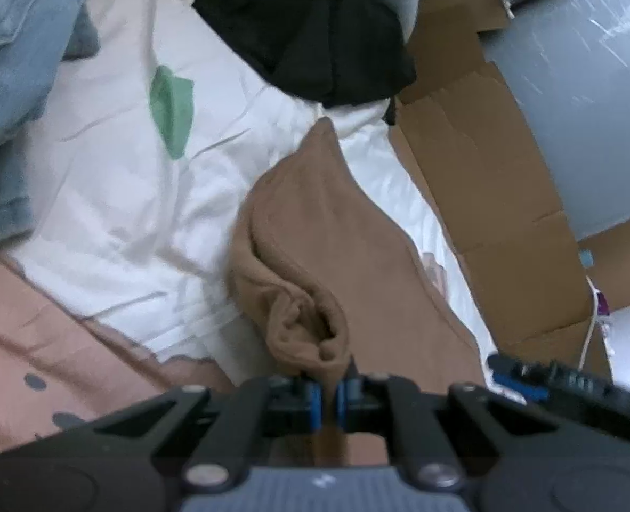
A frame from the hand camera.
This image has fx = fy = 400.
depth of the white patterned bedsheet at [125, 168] 207 millimetres
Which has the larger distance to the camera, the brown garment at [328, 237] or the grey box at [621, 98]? the grey box
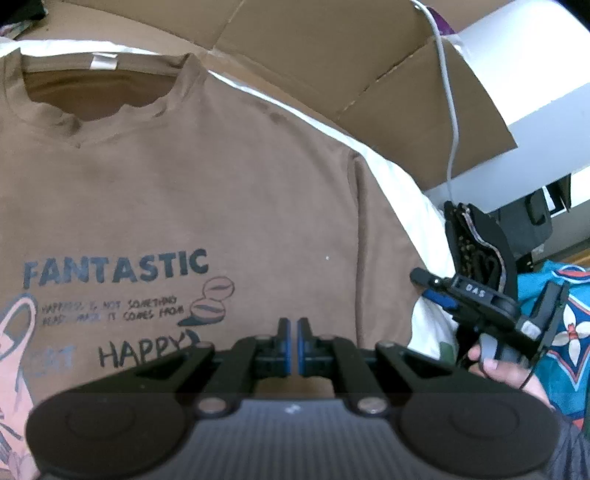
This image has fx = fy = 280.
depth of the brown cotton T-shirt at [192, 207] 166 millimetres
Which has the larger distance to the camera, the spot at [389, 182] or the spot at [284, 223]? the spot at [389, 182]
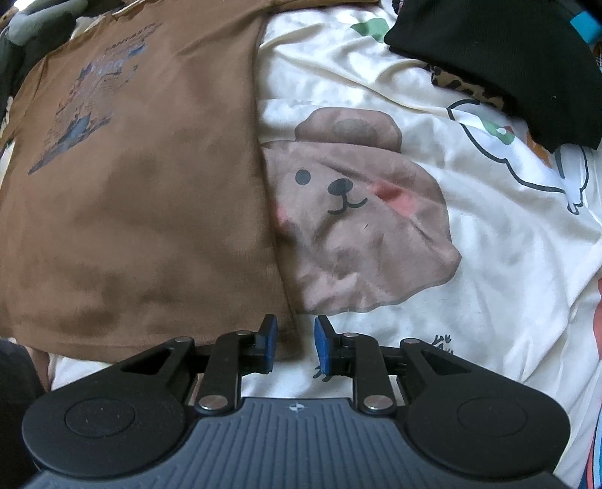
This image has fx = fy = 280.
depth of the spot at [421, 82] 196 millimetres
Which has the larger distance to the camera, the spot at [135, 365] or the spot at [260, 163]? the spot at [260, 163]
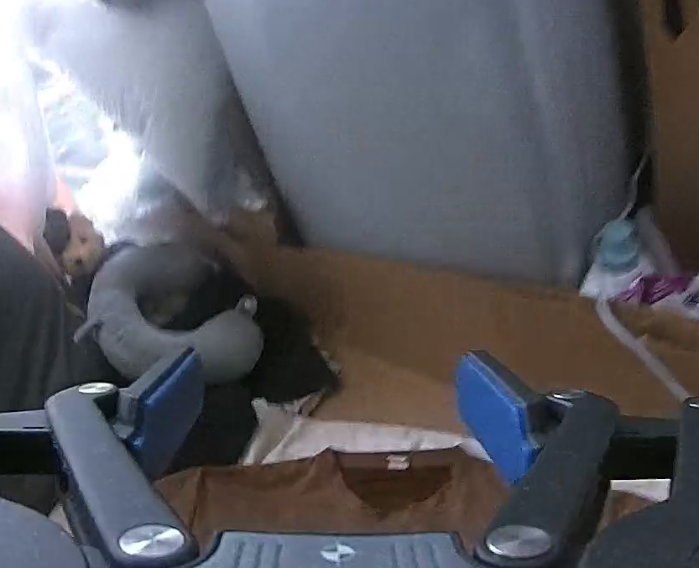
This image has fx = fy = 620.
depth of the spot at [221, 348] 939 millimetres
